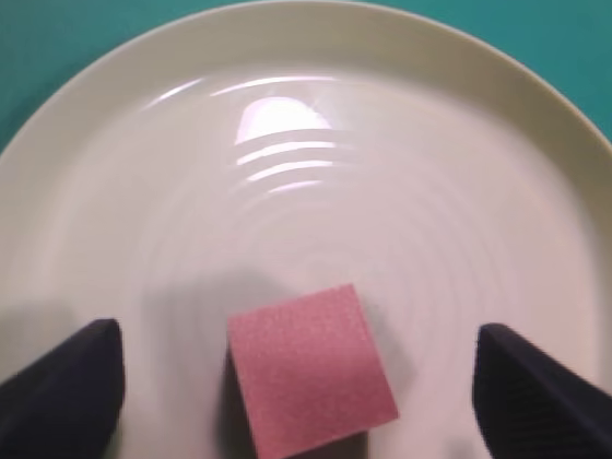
In camera coordinates, the spot at pixel (460, 316) has a depth of 6.6 inches.
The photo places the cream plate located at (308, 96) at a depth of 7.6 inches.
Measured in 3D, the distance from the spot at pixel (460, 316) to the spot at pixel (319, 263) is 1.8 inches.
The distance from the camera to the spot at pixel (404, 54) is 7.5 inches.
Relative to the camera, the spot at pixel (165, 295) sits at a depth of 6.4 inches.
Measured from the camera, the spot at pixel (109, 242) is 6.6 inches away.
Measured from the camera, the spot at pixel (144, 213) is 6.8 inches away.
